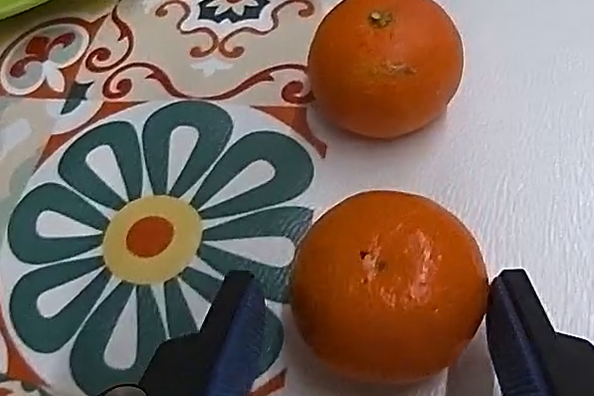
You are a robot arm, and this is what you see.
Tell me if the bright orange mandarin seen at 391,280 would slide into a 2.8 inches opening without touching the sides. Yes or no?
Yes

